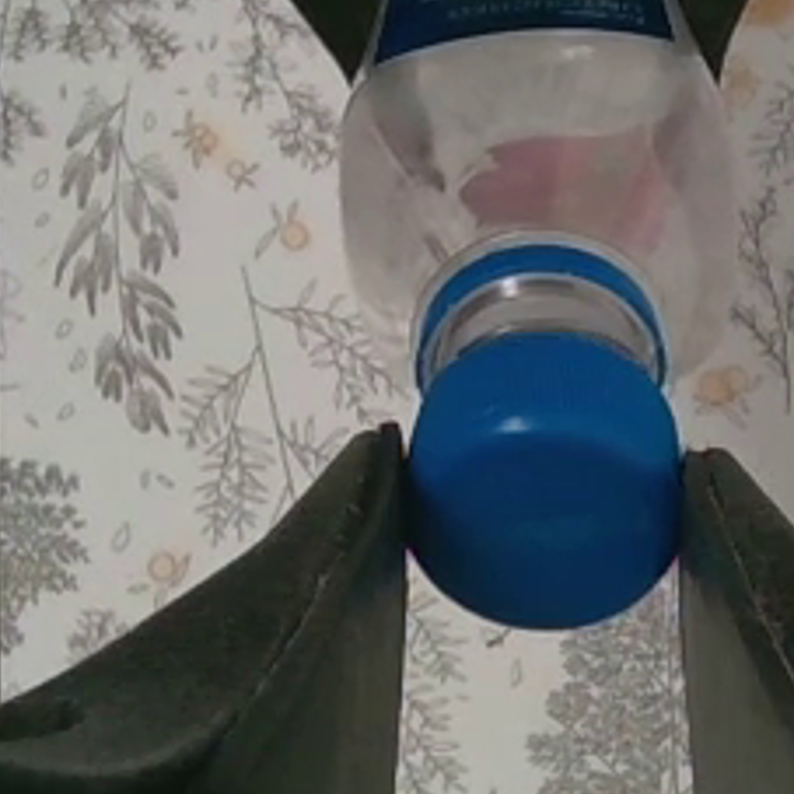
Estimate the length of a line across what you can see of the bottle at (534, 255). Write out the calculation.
True size ≈ 5.2 cm
Opposite edges: (351, 255), (732, 255)
Size in the image = 732 - 351 = 381 px
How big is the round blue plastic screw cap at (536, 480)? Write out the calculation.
True size ≈ 2.7 cm
Opposite edges: (410, 480), (680, 480)
Size in the image = 680 - 410 = 270 px
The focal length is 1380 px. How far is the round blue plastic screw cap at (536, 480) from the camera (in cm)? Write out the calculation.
Distance from the camera = focal length · true size / size in the image = 1380 · 2.7 / 270 = 13.8 cm
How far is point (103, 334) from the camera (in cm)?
40.6
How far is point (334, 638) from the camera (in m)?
0.10
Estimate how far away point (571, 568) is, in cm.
10.5
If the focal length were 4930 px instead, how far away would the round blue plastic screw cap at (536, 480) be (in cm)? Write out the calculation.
Distance from the camera = focal length · true size / size in the image = 4930 · 2.7 / 270 = 49.3 cm
